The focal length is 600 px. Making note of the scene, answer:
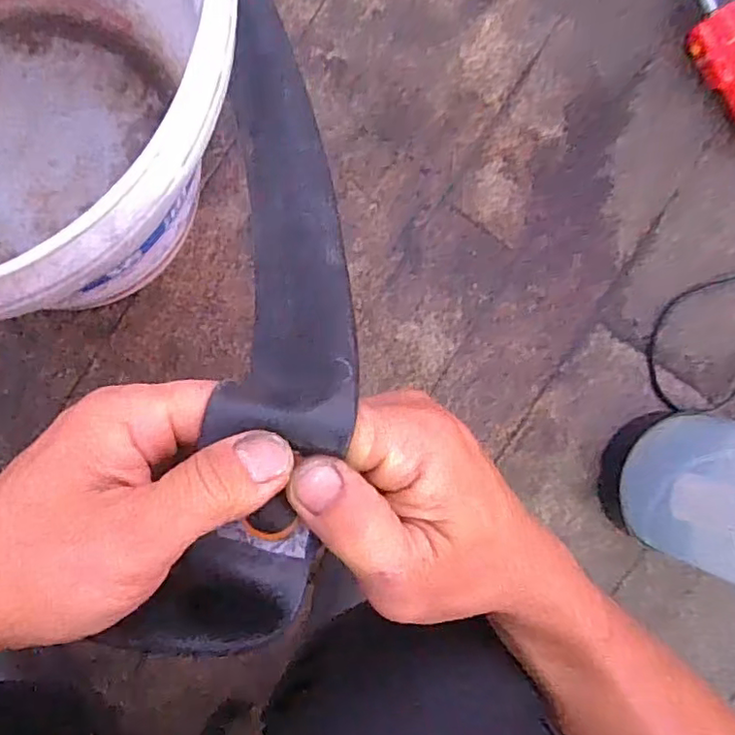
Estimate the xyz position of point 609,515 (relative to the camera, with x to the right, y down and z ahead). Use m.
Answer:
(0.246, 0.158, 0.662)

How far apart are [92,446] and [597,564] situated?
62.2cm

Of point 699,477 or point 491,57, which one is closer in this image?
point 699,477

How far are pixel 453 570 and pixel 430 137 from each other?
1.665 feet

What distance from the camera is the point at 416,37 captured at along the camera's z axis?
23.97 inches

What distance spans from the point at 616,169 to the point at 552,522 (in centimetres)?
36.5

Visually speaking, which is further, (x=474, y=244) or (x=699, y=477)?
(x=474, y=244)

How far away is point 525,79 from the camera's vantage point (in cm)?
63.7

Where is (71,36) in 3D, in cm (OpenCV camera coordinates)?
(-26.3, -29.0, 51.5)

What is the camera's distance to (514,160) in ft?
2.082

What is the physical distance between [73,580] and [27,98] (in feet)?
1.691

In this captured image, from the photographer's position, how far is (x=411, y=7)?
1.986ft

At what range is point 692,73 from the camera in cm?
65.2

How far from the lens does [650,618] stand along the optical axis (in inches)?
27.17

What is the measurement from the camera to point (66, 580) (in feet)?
0.496

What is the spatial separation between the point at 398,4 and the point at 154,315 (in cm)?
37.4

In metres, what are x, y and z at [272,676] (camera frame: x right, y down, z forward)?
(-0.049, 0.157, 0.288)

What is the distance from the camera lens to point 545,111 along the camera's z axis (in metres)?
0.641

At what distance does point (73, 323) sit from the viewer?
53.5 centimetres

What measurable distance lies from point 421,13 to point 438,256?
0.746 ft
